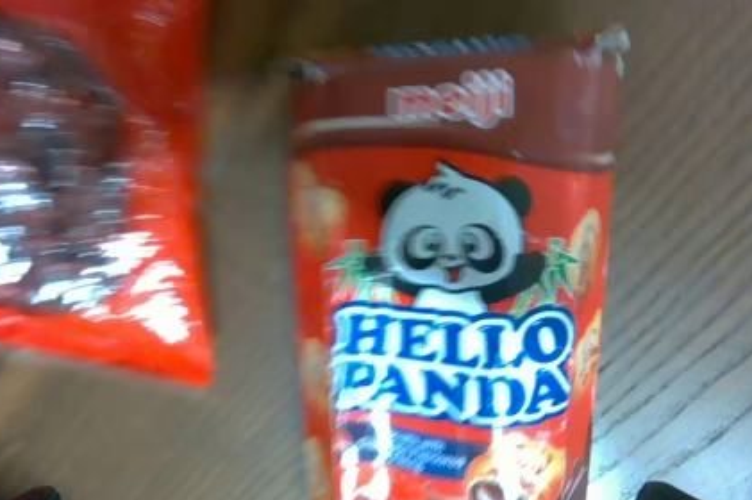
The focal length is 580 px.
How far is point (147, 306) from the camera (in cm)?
16.2
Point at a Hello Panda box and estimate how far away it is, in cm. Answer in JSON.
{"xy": [454, 179], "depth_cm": 11.9}
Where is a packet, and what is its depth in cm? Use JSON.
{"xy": [29, 252], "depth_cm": 15.4}
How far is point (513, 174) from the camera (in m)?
0.117
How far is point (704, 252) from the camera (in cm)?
15.7
